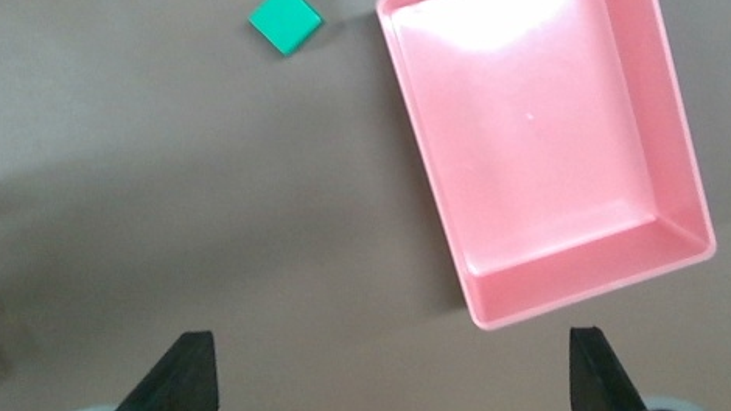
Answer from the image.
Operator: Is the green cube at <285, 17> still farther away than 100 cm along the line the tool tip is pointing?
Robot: no
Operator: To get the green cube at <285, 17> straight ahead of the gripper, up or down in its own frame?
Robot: up
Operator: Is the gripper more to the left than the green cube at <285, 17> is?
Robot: no
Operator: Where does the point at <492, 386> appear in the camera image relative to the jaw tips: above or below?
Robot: below
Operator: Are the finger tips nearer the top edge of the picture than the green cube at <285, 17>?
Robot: no
